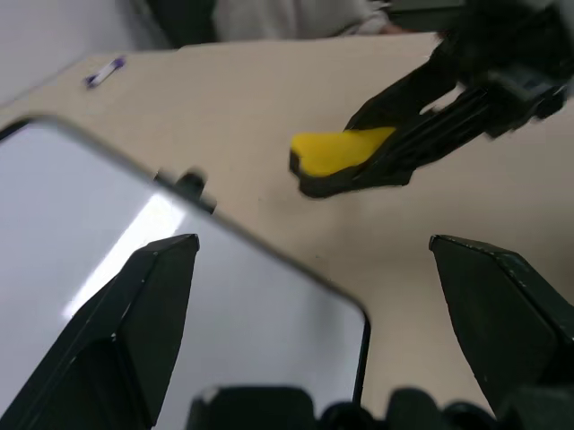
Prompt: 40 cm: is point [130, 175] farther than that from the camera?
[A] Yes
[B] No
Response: B

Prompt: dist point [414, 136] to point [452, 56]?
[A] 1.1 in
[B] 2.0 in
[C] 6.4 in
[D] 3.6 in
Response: B

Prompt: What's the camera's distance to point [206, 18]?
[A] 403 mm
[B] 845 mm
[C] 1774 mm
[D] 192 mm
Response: B

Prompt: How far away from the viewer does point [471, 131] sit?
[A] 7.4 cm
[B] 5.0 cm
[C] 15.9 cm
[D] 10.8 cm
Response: C

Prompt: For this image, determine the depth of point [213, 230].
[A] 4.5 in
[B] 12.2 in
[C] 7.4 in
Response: C

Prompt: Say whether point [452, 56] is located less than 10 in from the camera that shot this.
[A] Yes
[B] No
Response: A

